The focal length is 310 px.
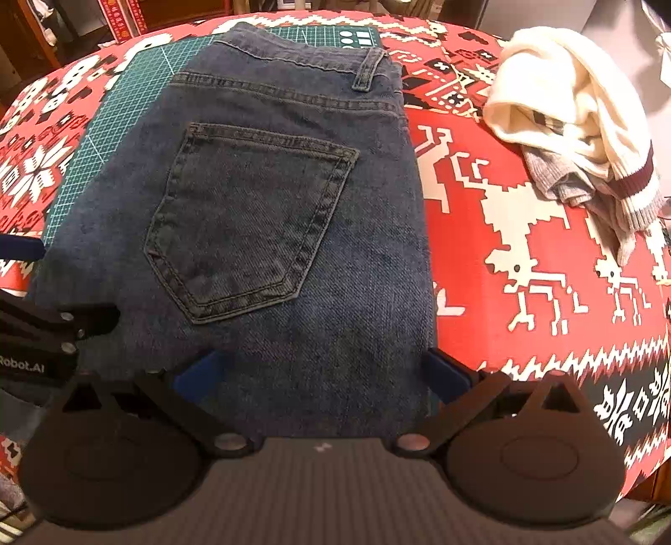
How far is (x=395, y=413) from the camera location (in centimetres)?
13.9

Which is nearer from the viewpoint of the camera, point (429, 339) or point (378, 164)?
point (429, 339)

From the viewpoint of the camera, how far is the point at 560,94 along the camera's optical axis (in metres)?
0.15

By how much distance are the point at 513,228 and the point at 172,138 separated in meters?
0.25

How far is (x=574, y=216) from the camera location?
0.636 ft

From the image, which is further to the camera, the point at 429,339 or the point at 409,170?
the point at 409,170

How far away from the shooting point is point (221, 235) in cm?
16.6

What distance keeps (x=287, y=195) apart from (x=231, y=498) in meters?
0.16

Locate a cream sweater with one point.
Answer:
(578,125)

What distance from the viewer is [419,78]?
242 millimetres

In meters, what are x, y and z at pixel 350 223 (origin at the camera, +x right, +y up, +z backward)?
(0.015, 0.029, -0.169)

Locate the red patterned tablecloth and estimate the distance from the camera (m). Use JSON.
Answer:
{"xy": [524, 260], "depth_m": 0.180}

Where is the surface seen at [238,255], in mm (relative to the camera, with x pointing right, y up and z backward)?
(-45, 11, -162)

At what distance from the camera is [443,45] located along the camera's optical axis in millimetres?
269

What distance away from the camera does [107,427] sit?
5.0cm

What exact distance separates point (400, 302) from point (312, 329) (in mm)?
47

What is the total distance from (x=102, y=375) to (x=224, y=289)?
0.310 feet

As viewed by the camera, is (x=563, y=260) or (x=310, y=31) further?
(x=310, y=31)

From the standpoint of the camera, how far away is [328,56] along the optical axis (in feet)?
0.70
